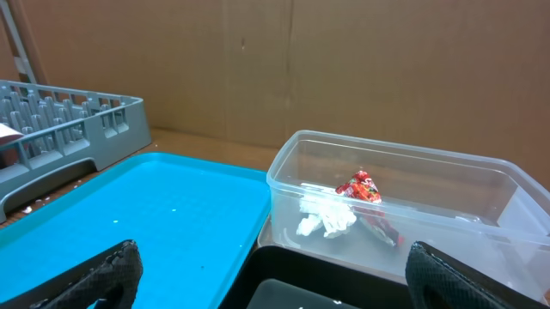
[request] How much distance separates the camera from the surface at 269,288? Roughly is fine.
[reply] 299 millimeters
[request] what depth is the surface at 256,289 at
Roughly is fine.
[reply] 297 millimeters
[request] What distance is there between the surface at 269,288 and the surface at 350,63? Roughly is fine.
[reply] 427 millimeters
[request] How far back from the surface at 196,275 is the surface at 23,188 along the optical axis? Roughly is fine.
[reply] 89 millimeters
